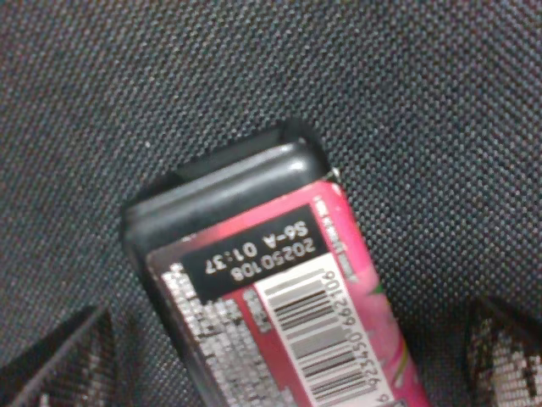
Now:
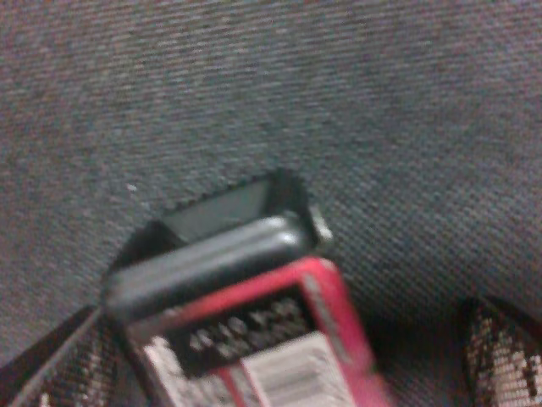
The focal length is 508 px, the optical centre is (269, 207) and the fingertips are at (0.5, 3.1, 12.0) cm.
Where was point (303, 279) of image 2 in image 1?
[313, 202]
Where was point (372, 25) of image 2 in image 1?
out of view
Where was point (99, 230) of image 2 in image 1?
[116, 189]
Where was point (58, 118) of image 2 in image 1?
[78, 78]
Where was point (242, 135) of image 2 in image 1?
[255, 86]
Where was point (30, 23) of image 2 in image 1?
out of view
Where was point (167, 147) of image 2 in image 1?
[182, 102]
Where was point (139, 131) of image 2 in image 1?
[155, 88]
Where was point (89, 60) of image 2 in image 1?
[107, 19]
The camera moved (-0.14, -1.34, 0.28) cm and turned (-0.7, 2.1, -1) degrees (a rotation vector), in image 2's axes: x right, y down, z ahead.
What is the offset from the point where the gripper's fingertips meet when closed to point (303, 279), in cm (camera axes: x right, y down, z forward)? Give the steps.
Same point in image 1: (313, 202)
Lens distortion: small
Corrected for the turn = (313, 202) rotated by (0.7, -2.1, 1) degrees = (294, 196)
Disparity in y = 196 - 279 = -83 px
Pixels from centre = 196 - 207 = -11 px
Depth = (focal length × move down - pixels from centre × move ahead) / disparity = (508 × (-1.34) - (-11) × 0.28) / (-83) = (-680.72 - (-3.08)) / (-83) = -677.64 / (-83) = 8.2 cm
Right of the camera = (x - centre x) × depth / focal length = (303 - 269) × 8.2 / 508 = 0.5 cm
Down from the camera = (y - centre y) × depth / focal length = (279 - 207) × 8.2 / 508 = 1.2 cm
From the fingertips = (right, down, depth) - fingertips = (0.5, 1.2, 8.2) - (0.5, 3.1, 12.0) = (0.0, -1.9, -3.8) cm
Between the fingers? no
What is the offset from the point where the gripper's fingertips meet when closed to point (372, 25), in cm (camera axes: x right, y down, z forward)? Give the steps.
Same point in image 1: out of view, so can't triangulate
Estimated depth ≈ 10.9 cm
Right of the camera = (x - centre x) × depth / focal length = (372 - 269) × 10.9 / 508 = 2.2 cm
Down from the camera = (y - centre y) × depth / focal length = (25 - 207) × 10.9 / 508 = -3.9 cm
From the fingertips = (right, down, depth) - fingertips = (2.2, -3.9, 10.9) - (0.5, 3.1, 12.0) = (1.7, -7.0, -1.1) cm
Between the fingers? no
